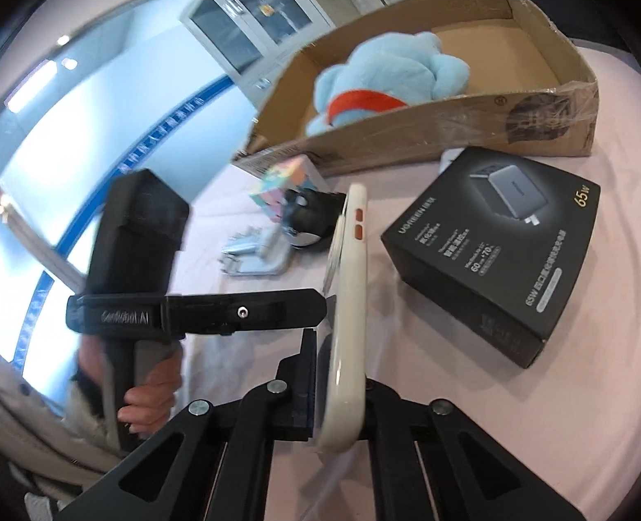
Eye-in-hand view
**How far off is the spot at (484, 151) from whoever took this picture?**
Approx. 12.8 centimeters.

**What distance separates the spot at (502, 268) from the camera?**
Approx. 8.5 centimeters.

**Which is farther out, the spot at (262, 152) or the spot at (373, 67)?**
The spot at (262, 152).

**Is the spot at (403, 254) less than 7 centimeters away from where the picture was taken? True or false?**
False.

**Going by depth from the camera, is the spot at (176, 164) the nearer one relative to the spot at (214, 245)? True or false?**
False.

